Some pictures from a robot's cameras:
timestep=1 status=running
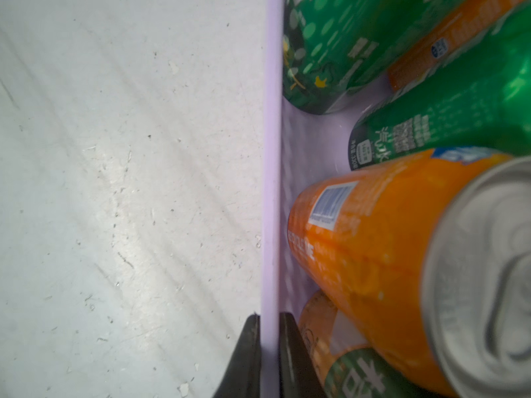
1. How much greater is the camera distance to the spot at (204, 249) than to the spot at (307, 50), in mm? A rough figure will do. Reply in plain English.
52 mm.
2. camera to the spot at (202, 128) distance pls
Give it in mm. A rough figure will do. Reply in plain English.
Looks like 156 mm.
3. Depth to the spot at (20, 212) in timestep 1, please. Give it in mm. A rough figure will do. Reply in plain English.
About 145 mm.
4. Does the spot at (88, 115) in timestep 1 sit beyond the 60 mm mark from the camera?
Yes
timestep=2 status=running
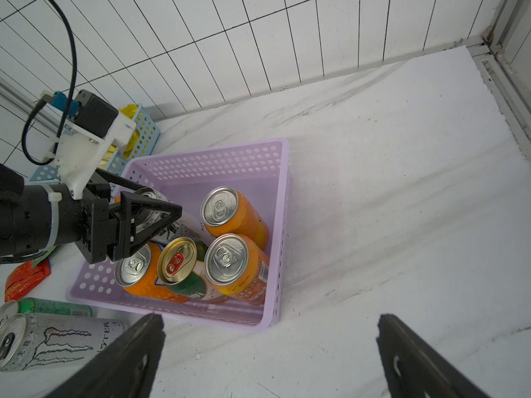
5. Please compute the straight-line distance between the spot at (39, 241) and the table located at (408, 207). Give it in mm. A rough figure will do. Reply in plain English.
It comes to 425 mm.
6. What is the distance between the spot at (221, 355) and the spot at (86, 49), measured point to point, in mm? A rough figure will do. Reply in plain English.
~683 mm
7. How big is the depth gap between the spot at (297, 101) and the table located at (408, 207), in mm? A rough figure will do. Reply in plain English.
It's 182 mm farther away.
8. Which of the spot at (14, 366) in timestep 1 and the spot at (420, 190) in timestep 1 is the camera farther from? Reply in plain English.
It's the spot at (14, 366) in timestep 1.
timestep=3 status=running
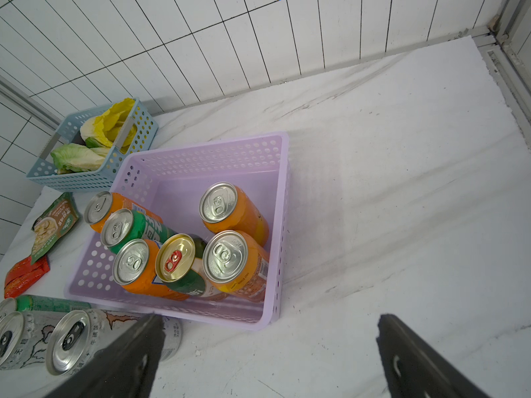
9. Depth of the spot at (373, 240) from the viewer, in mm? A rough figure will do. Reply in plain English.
That's 308 mm.
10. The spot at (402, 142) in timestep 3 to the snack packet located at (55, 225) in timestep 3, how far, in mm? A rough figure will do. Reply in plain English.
I get 774 mm.
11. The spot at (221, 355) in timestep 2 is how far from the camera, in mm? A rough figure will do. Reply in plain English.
That's 313 mm.
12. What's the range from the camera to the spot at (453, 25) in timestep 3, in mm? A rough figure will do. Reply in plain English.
The camera is 430 mm from the spot at (453, 25) in timestep 3.
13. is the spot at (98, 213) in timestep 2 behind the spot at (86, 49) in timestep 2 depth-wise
No
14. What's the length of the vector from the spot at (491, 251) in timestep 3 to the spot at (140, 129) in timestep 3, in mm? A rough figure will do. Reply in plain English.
About 682 mm, straight-line.
